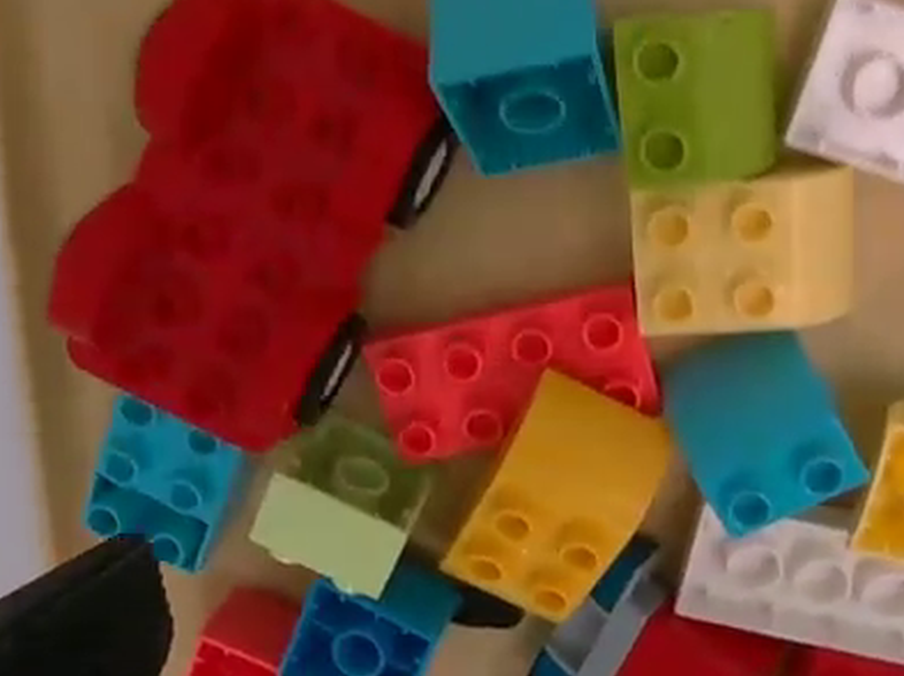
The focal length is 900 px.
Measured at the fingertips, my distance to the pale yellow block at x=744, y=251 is 10 centimetres.
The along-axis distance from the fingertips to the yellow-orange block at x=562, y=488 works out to 8 centimetres.
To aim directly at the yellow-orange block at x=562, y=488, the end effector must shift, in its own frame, down.
